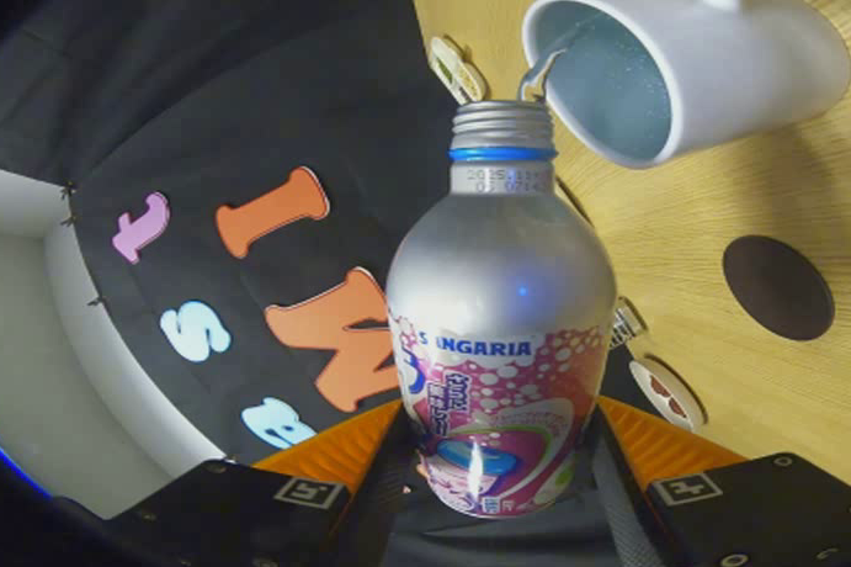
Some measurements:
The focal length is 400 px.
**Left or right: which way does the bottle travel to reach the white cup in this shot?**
right

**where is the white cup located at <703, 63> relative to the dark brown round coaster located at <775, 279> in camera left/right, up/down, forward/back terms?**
left by 116 mm, up by 72 mm and back by 114 mm

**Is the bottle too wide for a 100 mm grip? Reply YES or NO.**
NO

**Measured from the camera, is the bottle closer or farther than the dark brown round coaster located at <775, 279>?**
closer

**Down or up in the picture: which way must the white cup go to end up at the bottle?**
down

